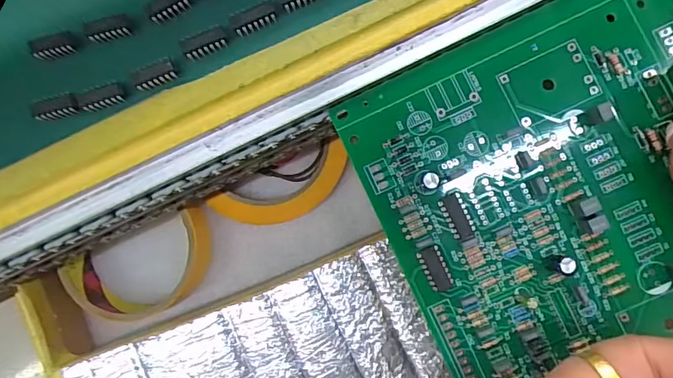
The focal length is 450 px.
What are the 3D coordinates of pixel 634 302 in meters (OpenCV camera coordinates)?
(0.122, 0.046, 0.184)

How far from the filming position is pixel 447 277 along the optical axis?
0.189 meters

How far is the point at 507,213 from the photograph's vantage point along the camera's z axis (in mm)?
189

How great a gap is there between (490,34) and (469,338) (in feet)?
0.427

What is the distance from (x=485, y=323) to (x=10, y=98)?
0.248m

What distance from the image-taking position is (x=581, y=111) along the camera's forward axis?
0.188 meters

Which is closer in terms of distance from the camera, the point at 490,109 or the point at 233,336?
the point at 490,109

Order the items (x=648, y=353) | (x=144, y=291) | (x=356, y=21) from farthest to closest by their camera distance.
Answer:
(x=144, y=291), (x=356, y=21), (x=648, y=353)

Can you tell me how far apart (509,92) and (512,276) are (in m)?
0.078

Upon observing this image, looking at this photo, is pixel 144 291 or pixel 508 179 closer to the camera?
pixel 508 179

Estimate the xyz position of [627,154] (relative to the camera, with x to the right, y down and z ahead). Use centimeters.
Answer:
(12.0, -1.4, 18.5)

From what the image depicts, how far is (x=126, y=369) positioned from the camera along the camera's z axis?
0.306 metres

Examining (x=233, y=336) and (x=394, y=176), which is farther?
(x=233, y=336)

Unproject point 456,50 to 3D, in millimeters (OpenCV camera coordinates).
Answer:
(52, -60, 195)

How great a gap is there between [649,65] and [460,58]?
7.7 centimetres

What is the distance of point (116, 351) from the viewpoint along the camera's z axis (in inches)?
11.80

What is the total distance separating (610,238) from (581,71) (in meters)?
0.071

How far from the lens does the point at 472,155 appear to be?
0.626ft

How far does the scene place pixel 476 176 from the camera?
7.49 inches

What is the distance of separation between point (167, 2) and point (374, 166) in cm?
11.0

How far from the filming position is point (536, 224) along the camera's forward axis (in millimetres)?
187

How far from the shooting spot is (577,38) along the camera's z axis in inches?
7.42

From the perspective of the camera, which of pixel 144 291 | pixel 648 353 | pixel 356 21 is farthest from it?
pixel 144 291
